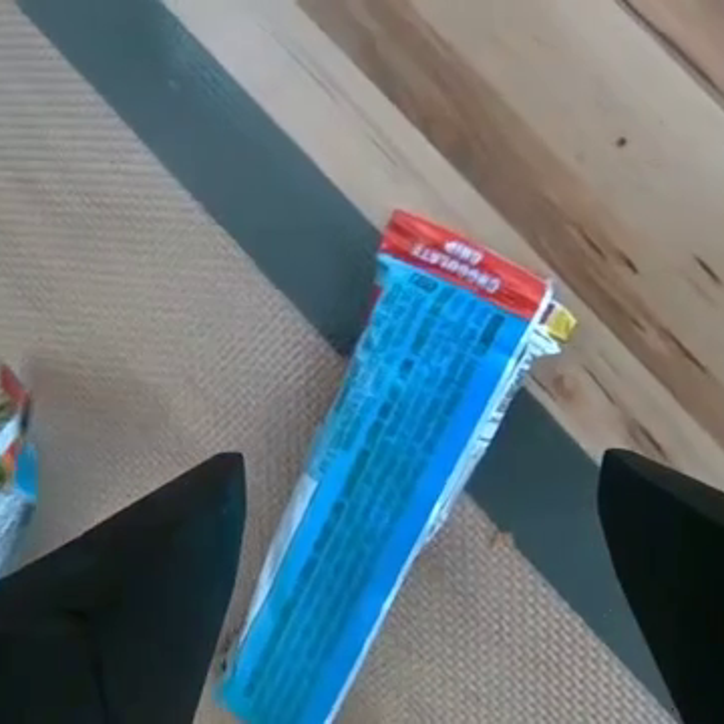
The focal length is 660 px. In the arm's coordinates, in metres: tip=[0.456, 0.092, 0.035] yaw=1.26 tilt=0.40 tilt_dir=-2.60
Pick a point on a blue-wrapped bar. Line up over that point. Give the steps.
Blue-wrapped bar: at (403, 453)
Spot straight below the gripper: (445, 453)
Offset right in the image: about -0.007 m
Offset up in the image: about 0.000 m
Image right, in the arm's axes = (cos(yaw), sin(yaw)) = (cos(1.26), sin(1.26)) = (0.306, 0.952)
Image up, in the arm's axes = (-sin(yaw), cos(yaw)) = (-0.952, 0.306)
Move = offset right * image right + offset up * image up = -0.007 * (0.306, 0.952) + 0.000 * (-0.952, 0.306) = (-0.002, -0.007) m
New position = tip + move = (0.456, 0.092) + (-0.002, -0.007) = (0.454, 0.085) m
Length of the move = sqrt((-0.002)^2 + (-0.007)^2) = 0.007 m
Lined up before moving (within 0.02 m)? 0.007 < 0.02, so yes
